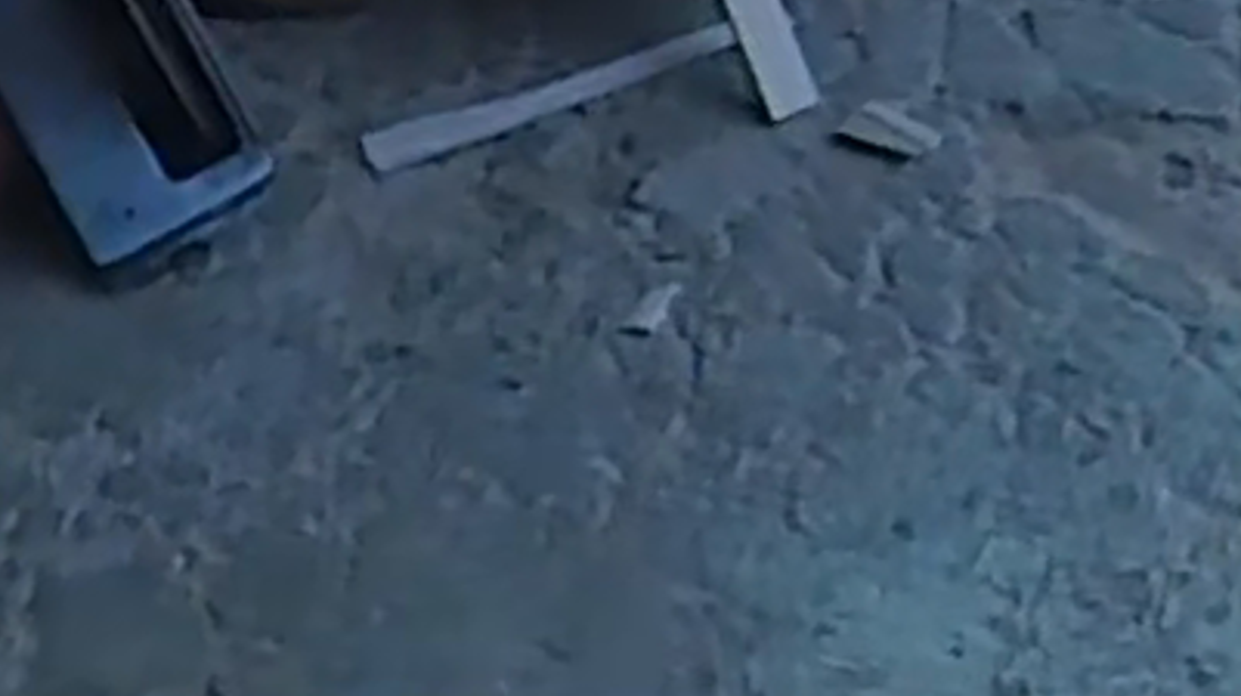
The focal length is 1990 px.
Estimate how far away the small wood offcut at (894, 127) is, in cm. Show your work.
Edges: (845, 117), (938, 147)
True size ~ 6.3 cm
Apparent size = sqrt((938 - 845)**2 + (147 - 117)**2) = 98 px
Depth = focal length * true size / apparent size = 1990 * 6.3 / 98 = 127.9 cm
